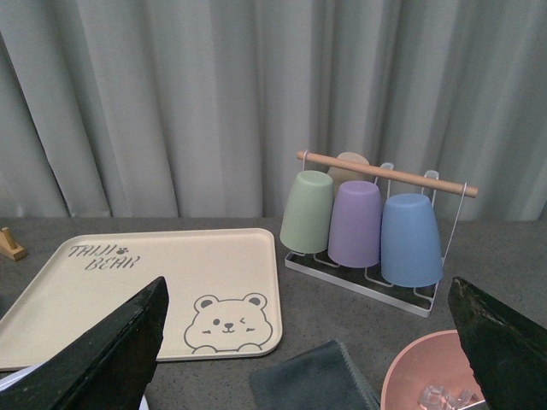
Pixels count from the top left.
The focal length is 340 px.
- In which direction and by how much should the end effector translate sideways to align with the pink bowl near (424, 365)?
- Right by 13.9 centimetres.
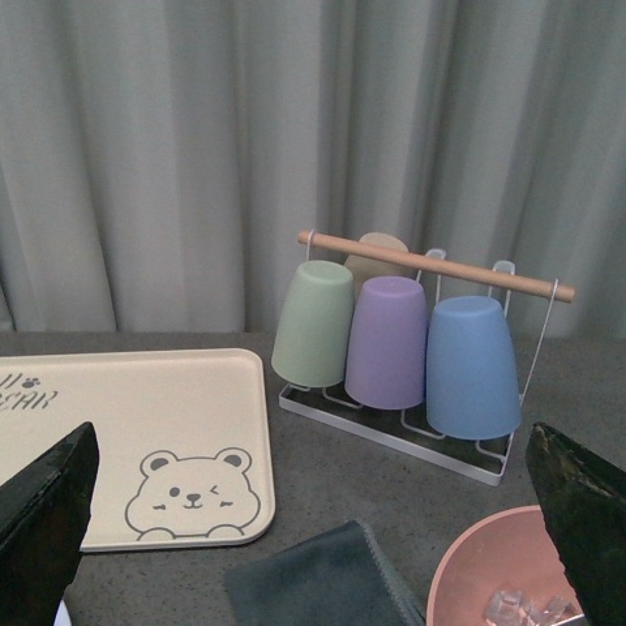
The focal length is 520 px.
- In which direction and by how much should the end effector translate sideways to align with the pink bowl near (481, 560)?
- Right by 13.1 centimetres.
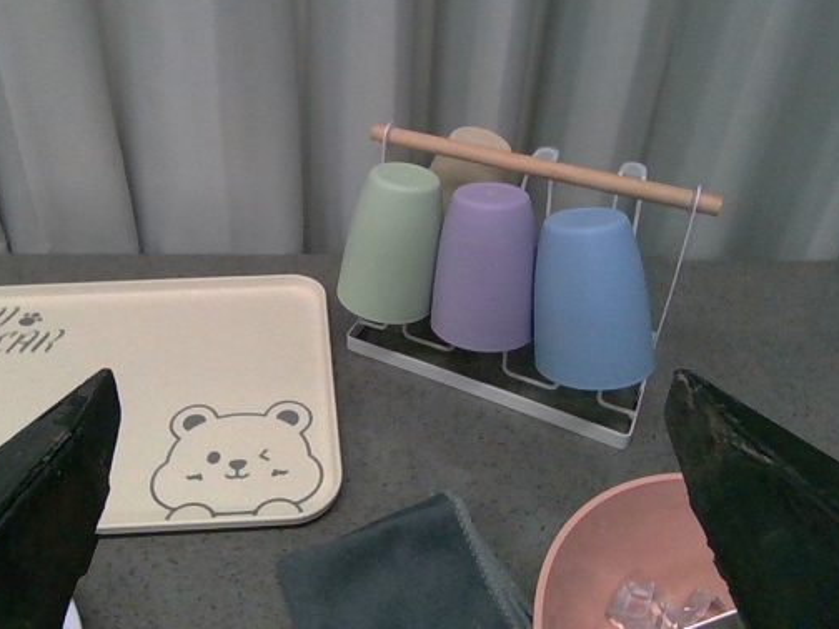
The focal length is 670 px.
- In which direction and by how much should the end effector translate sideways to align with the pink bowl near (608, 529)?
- Right by 13.1 centimetres.
